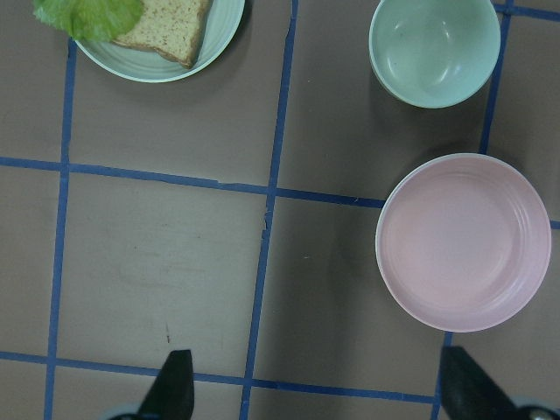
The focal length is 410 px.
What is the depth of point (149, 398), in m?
0.111
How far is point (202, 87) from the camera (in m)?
0.465
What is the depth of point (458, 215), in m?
0.483
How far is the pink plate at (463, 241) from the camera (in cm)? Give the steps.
True span ≈ 20.0 cm
Edges: (384, 282), (542, 203)
Span in the image = sqrt((542 - 384)^2 + (282 - 203)^2) = 177 px
Distance from the camera = focal length * true span / span in the image = 410 * 20.0 / 177 = 46.3 cm
